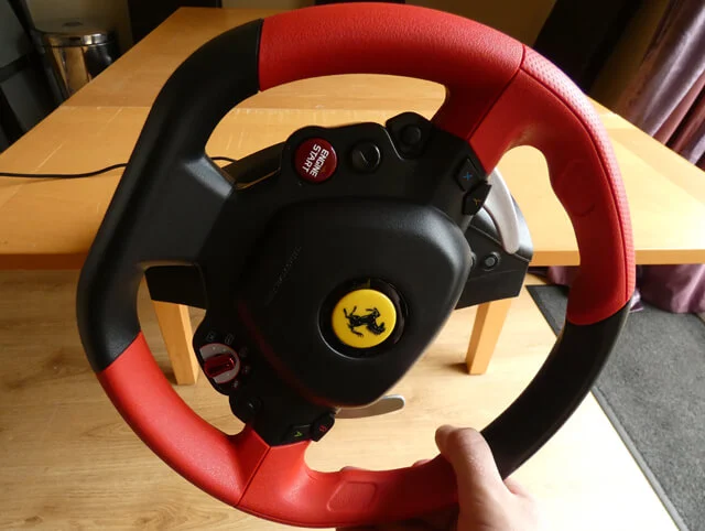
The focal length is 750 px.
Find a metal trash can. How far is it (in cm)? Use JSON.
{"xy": [76, 51], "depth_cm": 229.3}
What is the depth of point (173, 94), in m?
0.509
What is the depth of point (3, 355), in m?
1.142
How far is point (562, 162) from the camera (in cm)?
56.5
